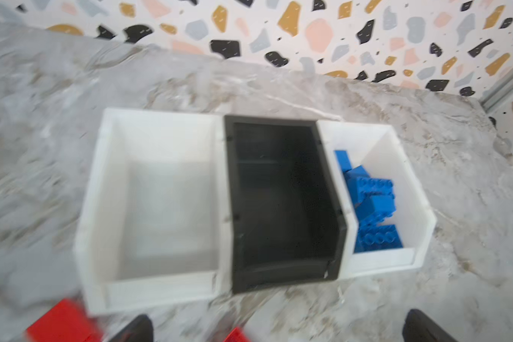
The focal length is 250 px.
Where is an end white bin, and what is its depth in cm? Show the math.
Location: (418, 212)
Opposite edges: (370, 124), (390, 271)
Span in the image = sqrt((390 - 370)^2 + (271 - 124)^2) = 148 px
Physical span ≈ 18.4 cm
Depth = focal length * physical span / span in the image = 250 * 18.4 / 148 = 31.1 cm
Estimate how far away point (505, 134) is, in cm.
64.2
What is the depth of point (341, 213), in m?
0.274
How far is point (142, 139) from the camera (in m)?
0.301
